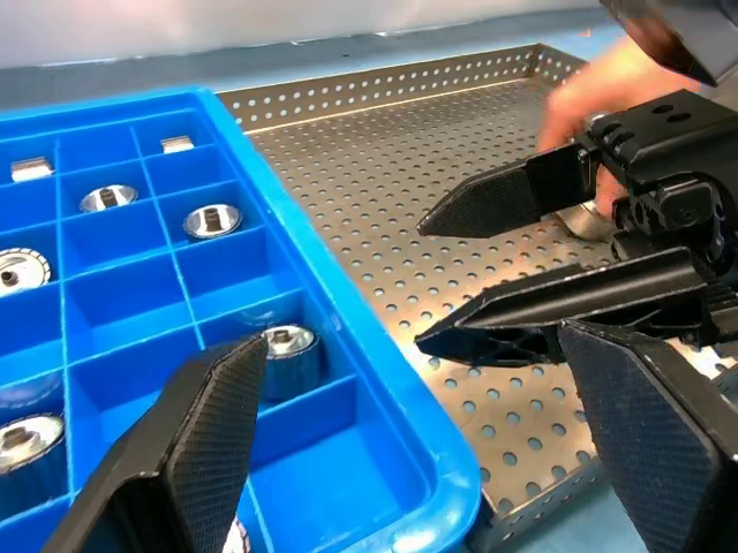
Operator: Checking: how far is the point at (299,239) from my camera right now?
A. 8 inches
B. 4 inches
C. 16 inches
Robot: A.
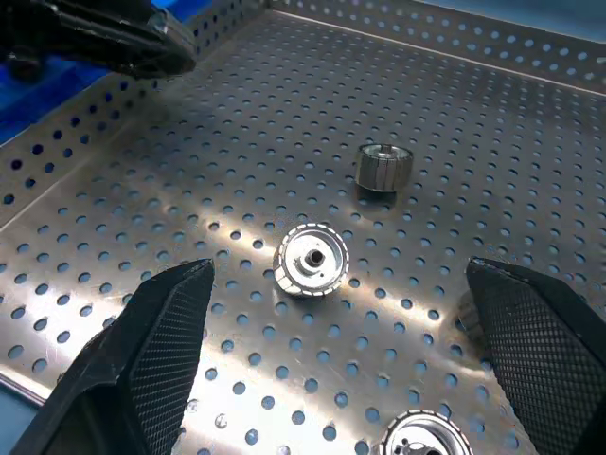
Operator: Checking: how far is the point at (324,210) from my camera right now?
A. 10 inches
B. 7 inches
Robot: A.
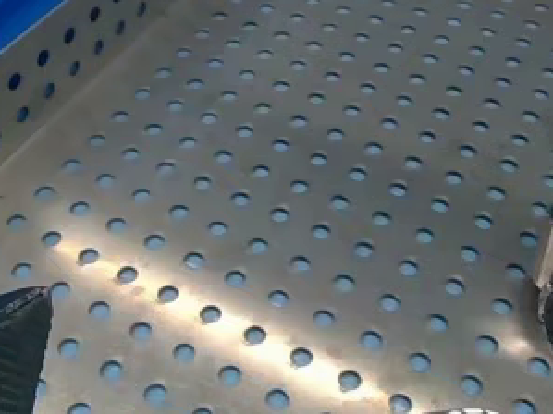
Operator: Checking: how far is the point at (368,357) from my camera right now?
A. 9 inches
B. 17 inches
C. 33 inches
Robot: A.
